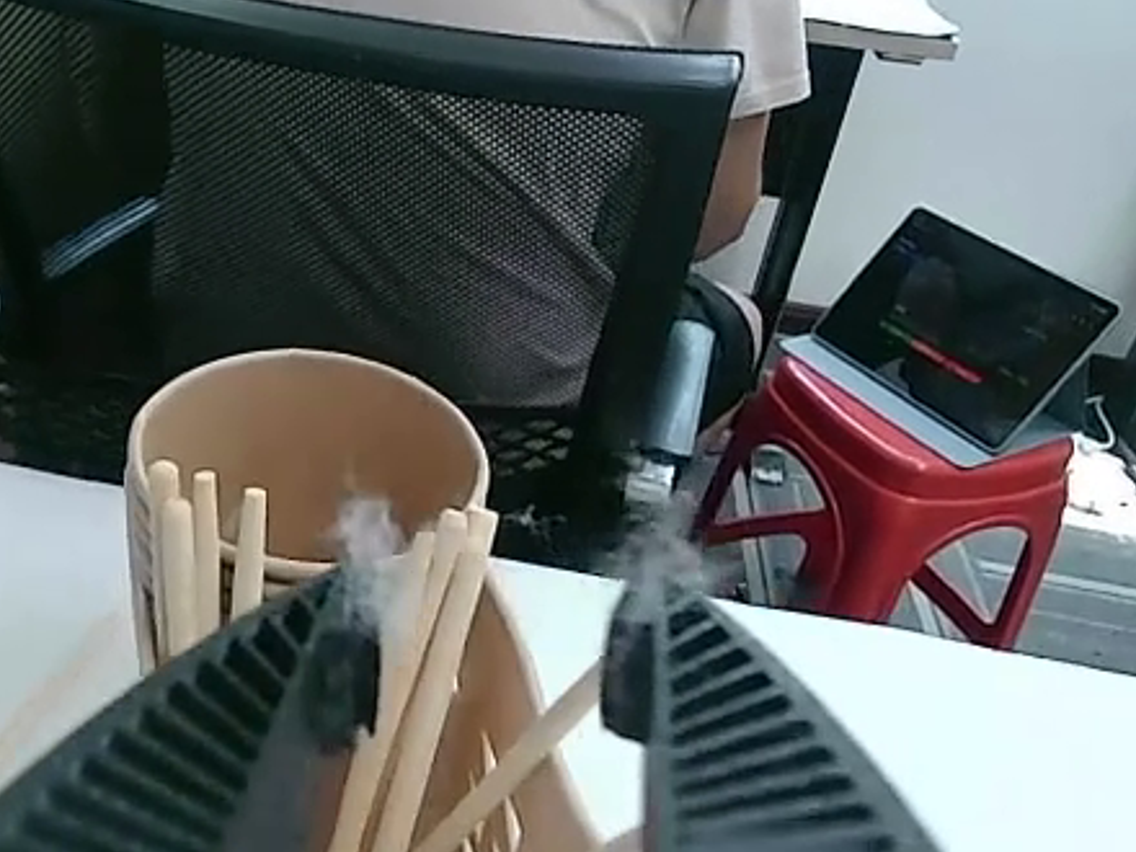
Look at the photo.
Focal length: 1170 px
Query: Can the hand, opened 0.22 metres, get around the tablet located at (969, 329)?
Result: Yes.
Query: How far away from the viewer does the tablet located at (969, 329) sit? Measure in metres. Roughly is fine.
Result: 1.17
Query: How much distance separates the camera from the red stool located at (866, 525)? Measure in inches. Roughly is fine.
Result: 45
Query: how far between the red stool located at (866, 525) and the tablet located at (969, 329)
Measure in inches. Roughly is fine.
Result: 9
